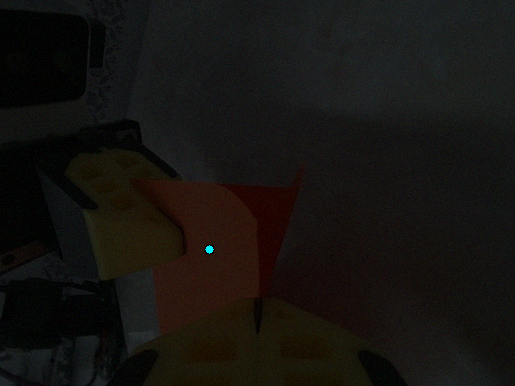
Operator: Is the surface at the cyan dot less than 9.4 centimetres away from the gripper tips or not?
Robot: yes
